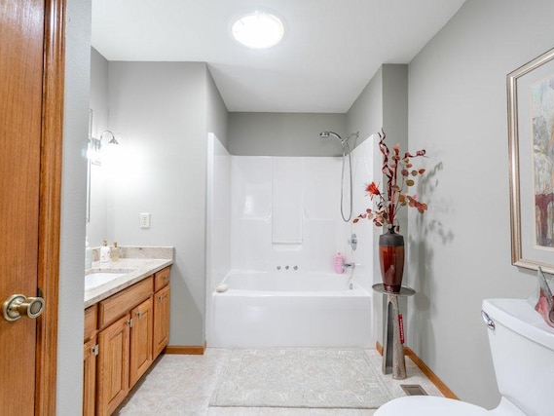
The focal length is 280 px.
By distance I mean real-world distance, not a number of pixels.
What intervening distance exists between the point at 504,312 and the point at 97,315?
1795mm

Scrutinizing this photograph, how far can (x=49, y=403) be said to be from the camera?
0.80 m

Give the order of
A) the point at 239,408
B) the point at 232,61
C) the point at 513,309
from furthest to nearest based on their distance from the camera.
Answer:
the point at 232,61 > the point at 239,408 > the point at 513,309

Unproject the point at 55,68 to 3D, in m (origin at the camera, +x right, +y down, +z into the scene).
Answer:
(-0.63, -0.40, 0.82)

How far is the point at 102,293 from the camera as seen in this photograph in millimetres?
1429

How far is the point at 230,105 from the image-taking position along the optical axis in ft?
11.3

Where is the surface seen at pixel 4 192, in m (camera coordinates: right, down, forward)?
(-0.65, -0.04, 0.69)

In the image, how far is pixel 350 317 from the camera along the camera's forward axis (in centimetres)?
254

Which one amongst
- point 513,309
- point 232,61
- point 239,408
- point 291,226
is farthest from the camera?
point 291,226

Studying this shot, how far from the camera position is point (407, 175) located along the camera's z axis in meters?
2.17

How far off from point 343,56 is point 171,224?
200cm

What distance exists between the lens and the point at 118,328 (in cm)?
163

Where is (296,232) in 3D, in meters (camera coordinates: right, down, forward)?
(0.25, 0.31, 3.64)

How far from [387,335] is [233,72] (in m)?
2.54

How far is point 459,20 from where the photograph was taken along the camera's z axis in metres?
1.78

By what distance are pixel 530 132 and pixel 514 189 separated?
10.4 inches

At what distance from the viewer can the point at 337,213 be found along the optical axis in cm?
363

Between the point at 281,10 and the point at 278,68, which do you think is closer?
the point at 281,10

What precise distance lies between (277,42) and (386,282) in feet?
6.32

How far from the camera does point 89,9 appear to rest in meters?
0.98

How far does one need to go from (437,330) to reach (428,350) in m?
0.22

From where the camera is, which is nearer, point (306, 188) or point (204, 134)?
point (204, 134)

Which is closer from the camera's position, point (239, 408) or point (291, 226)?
point (239, 408)
